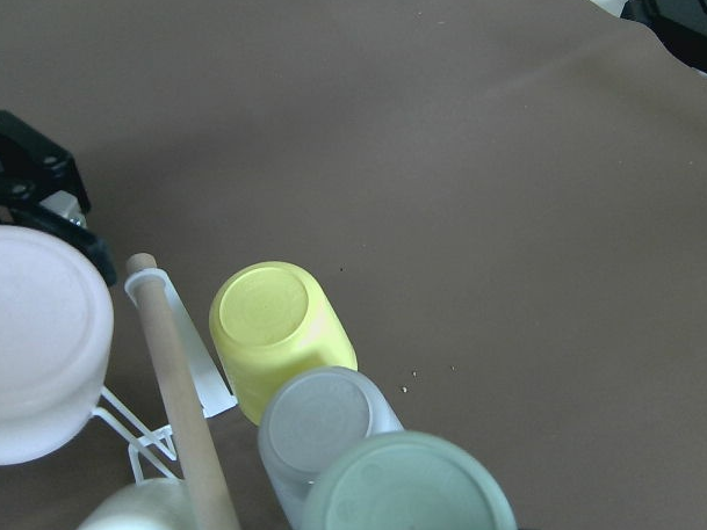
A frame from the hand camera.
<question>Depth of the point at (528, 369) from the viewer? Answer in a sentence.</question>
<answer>The range from the camera to the point at (528, 369) is 407 mm.</answer>
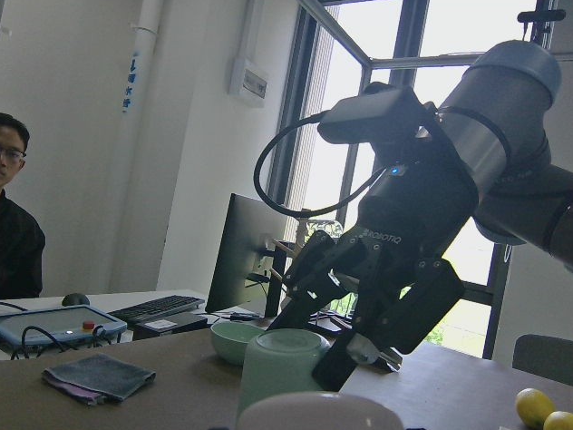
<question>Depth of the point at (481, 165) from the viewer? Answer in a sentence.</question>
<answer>The range from the camera to the point at (481, 165) is 320 mm.</answer>
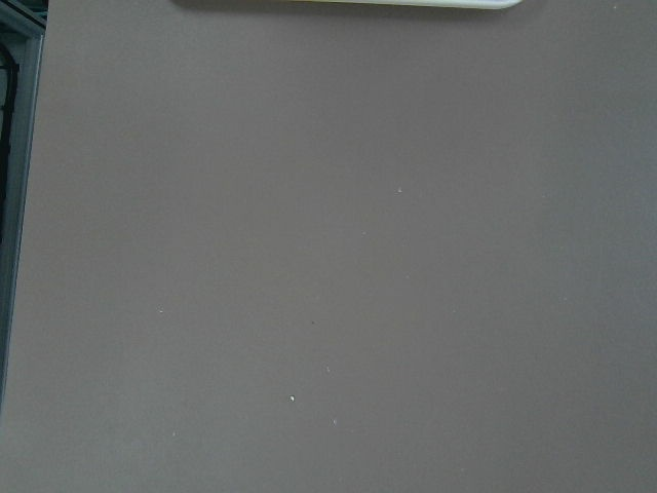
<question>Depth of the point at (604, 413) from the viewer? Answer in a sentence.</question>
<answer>The range from the camera to the point at (604, 413) is 343 mm.</answer>
